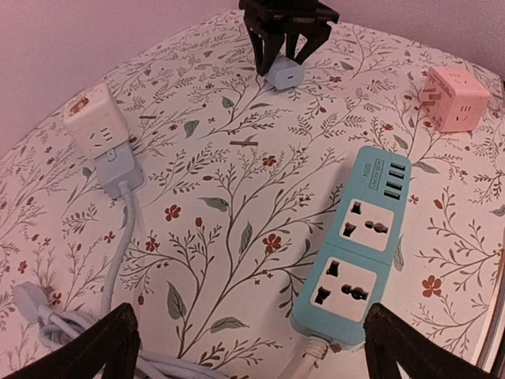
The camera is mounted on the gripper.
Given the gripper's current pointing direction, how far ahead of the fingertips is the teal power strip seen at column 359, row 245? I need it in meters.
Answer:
About 0.070 meters.
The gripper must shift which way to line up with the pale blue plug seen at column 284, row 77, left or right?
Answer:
Right.
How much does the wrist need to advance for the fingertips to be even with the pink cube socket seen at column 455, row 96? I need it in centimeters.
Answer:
About 17.4 centimeters.
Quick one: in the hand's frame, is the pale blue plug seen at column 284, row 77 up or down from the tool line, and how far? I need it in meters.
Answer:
Up: 0.076 meters.
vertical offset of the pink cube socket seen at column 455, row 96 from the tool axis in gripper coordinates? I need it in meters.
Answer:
Up: 0.081 meters.
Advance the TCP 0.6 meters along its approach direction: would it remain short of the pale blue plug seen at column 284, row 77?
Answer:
No.
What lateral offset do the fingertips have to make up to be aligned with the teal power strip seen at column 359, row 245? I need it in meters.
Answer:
Right: 0.071 meters.
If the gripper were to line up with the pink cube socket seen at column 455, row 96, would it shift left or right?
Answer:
Right.
